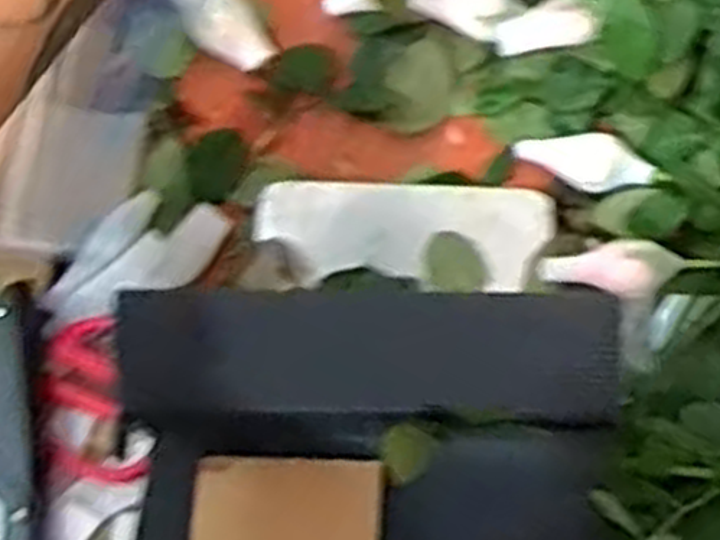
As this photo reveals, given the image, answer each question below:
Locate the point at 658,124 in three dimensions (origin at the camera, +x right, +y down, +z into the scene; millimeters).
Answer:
(184, -89, 684)

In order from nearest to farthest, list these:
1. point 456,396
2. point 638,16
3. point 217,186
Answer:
point 456,396, point 638,16, point 217,186

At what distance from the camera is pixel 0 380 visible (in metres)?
0.65

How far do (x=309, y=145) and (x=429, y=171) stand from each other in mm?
78

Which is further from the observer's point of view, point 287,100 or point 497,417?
point 287,100

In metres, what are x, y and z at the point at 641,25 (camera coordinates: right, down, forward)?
(0.160, -0.139, 0.631)

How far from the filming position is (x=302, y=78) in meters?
0.76

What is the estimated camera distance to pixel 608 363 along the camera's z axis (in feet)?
1.56

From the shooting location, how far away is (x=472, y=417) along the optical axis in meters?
0.49

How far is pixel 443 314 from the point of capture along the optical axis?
0.48 metres

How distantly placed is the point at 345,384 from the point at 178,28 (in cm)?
36.3

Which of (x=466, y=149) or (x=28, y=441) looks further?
(x=466, y=149)

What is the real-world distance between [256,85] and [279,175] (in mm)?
67

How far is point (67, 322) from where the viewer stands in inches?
27.32

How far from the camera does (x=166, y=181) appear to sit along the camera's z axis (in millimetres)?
725

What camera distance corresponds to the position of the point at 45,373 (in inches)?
26.74

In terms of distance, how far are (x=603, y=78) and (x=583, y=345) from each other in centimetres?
27.1

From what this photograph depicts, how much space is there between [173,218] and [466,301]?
289 mm

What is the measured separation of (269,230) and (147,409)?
212 millimetres

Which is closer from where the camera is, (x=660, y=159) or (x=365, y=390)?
(x=365, y=390)

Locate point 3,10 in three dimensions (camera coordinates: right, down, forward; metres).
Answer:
(-0.111, -0.081, 0.365)

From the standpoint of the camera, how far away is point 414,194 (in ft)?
2.31

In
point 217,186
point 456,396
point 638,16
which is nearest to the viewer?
point 456,396
